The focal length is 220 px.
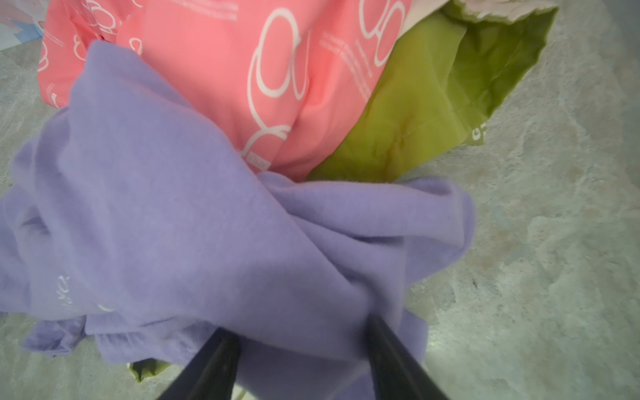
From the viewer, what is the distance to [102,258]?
8.2 cm

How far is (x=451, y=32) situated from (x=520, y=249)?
0.171 m

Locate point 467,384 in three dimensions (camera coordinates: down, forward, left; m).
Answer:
(0.134, 0.173, -0.127)

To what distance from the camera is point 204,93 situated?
8.9cm

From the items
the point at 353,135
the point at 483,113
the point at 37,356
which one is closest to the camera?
the point at 353,135

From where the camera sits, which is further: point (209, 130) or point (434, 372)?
point (434, 372)

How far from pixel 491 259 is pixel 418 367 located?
17.4cm

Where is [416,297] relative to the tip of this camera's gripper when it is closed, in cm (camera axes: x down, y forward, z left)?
(2.8, 9.7, -9.8)

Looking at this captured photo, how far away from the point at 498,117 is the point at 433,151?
0.171 meters

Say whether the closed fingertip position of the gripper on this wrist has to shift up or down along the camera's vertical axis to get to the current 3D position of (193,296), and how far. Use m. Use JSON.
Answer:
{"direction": "up", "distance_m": 0.021}

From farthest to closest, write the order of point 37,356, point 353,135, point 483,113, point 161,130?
1. point 37,356
2. point 483,113
3. point 353,135
4. point 161,130

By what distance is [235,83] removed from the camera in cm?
8.5

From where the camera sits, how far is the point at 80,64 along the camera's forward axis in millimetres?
267

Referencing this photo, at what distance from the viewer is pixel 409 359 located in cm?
7.0

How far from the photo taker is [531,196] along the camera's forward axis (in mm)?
195

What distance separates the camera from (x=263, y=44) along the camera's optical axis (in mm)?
79

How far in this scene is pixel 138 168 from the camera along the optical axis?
7.2 centimetres

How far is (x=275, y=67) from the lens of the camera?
0.257 feet

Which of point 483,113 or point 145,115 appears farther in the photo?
point 483,113

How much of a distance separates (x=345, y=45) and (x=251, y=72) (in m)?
0.040

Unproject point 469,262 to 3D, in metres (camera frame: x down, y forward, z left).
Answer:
(0.050, 0.191, -0.143)

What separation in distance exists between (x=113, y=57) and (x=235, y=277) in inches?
3.50

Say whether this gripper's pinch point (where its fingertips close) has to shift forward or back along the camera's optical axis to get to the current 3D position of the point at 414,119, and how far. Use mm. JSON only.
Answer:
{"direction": "forward", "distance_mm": 18}

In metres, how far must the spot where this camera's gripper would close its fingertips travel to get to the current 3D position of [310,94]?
0.092

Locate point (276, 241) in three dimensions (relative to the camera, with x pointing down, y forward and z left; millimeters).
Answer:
(13, 72, 9)

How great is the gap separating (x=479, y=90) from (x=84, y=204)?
0.864 ft
